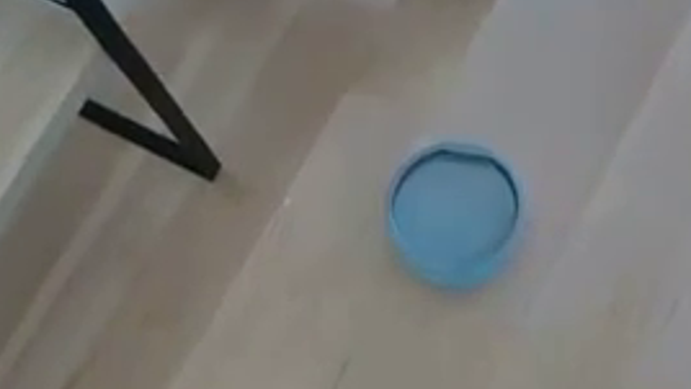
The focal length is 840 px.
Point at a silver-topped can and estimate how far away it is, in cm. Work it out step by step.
Pixel: (455, 215)
Opposite edges: (445, 289), (462, 146)
Size in pixels = sqrt((462 - 445)^2 + (289 - 146)^2) = 144 px
Actual size ≈ 7.0 cm
Distance = focal length * actual size / size in pixels = 840 * 7.0 / 144 = 40.8 cm
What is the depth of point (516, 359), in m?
0.408
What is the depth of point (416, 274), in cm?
42.3
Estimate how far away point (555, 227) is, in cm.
41.8
